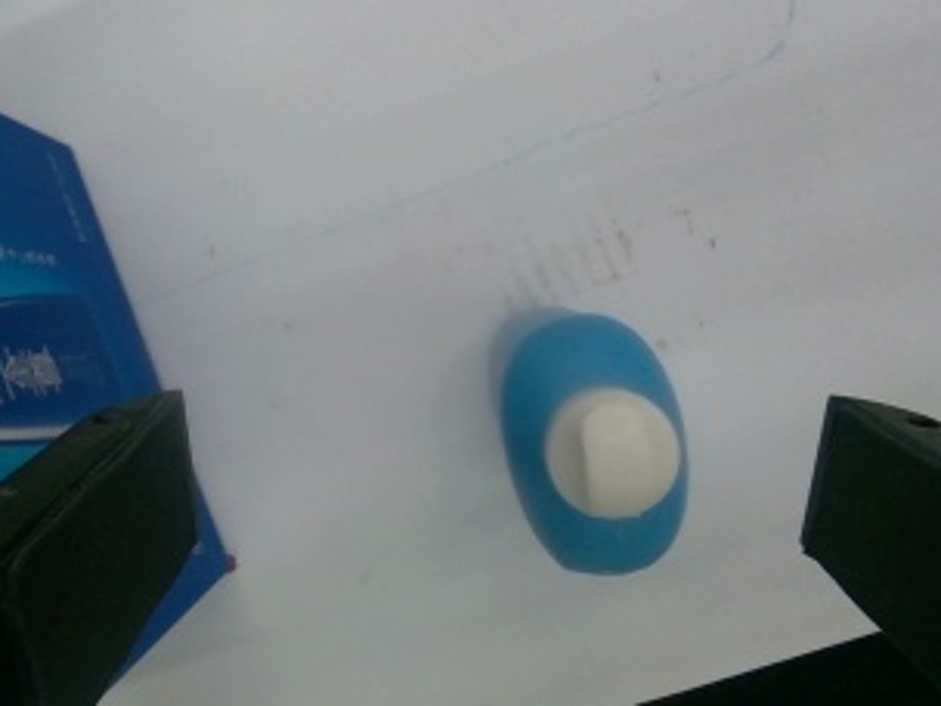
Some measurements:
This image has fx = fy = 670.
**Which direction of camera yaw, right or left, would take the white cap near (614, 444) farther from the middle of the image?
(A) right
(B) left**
B

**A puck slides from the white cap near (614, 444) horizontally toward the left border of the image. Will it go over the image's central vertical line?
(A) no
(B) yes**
B

